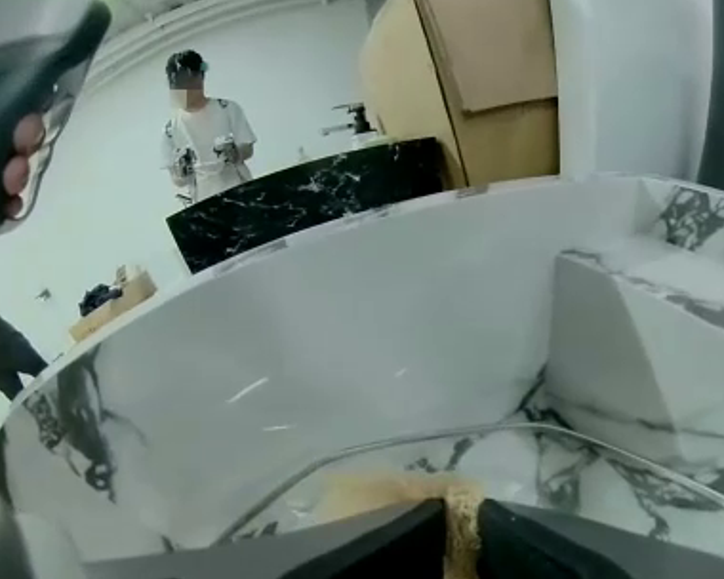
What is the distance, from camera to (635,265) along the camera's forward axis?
0.359ft

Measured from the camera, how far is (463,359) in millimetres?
158

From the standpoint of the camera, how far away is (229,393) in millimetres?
135

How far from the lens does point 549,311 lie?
0.519ft

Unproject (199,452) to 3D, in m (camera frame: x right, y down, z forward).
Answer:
(-0.095, 0.081, 0.142)

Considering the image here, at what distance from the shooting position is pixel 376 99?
782 mm

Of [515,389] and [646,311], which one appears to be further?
[515,389]

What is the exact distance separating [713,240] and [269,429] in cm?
27.7

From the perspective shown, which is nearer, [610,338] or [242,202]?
[610,338]

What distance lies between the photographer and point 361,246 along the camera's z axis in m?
0.126

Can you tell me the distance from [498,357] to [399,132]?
0.708 metres

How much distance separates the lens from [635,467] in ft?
0.322

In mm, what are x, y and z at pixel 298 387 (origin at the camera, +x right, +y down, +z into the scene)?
(-33, 47, 142)

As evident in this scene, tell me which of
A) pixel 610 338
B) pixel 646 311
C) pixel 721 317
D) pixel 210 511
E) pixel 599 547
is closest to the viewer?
pixel 599 547

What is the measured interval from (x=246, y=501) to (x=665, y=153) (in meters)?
0.861

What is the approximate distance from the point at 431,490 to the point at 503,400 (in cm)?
11.8

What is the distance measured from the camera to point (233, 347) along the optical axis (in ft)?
0.424

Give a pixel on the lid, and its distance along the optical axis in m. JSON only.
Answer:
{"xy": [663, 488], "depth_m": 0.075}

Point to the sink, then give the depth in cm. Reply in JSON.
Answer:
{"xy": [322, 347], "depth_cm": 13.8}
